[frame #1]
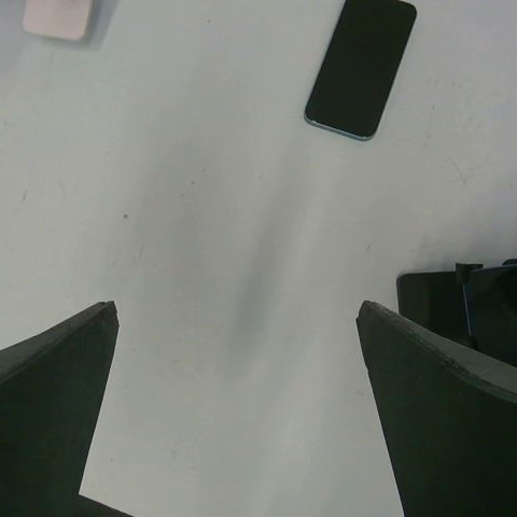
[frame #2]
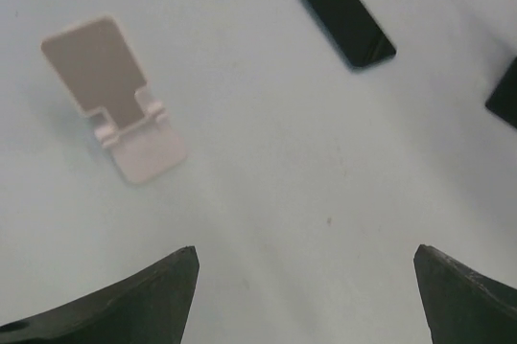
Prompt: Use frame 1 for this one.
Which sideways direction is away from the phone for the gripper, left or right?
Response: left

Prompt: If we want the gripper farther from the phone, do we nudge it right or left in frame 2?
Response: left

